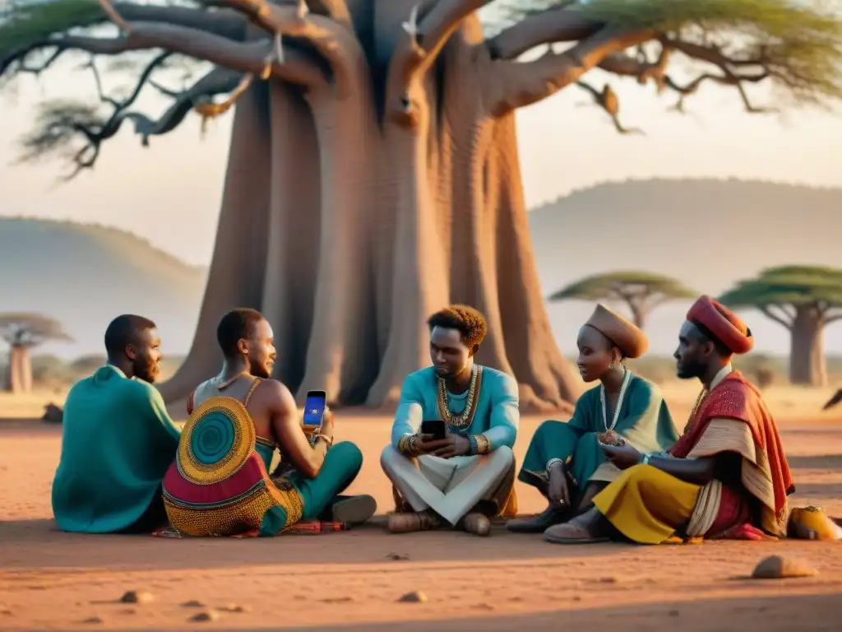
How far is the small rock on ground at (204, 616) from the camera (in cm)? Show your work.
Edges: (189, 617), (219, 616)
True size ≈ 9.6 cm
Apparent size = √((219 − 189)² + (617 − 616)²) = 30 px
Focal length ≈ 1420 px
Depth = focal length × true size / apparent size = 1420 × 9.6 / 30 = 454.4 cm
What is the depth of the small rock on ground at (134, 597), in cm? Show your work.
Edges: (119, 598), (153, 598)
True size ≈ 11.7 cm
Apparent size = 153 − 119 = 34 px
Depth = focal length × true size / apparent size = 1420 × 11.7 / 34 = 488.6 cm
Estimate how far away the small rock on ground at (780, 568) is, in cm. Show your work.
Edges: (751, 573), (817, 571)
True size ≈ 24.9 cm
Apparent size = √((817 − 751)² + (573 − 571)²) = 66 px
Depth = focal length × true size / apparent size = 1420 × 24.9 / 66 = 535.7 cm
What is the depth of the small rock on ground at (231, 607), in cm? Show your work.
Edges: (216, 608), (246, 610)
True size ≈ 10.1 cm
Apparent size = √((246 − 216)² + (610 − 608)²) = 30 px
Depth = focal length × true size / apparent size = 1420 × 10.1 / 30 = 478.1 cm
